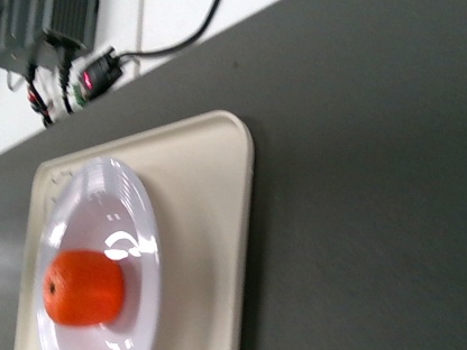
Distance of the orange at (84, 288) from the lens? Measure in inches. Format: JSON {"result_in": 14.0}
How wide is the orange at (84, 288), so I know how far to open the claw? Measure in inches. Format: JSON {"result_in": 2.7}
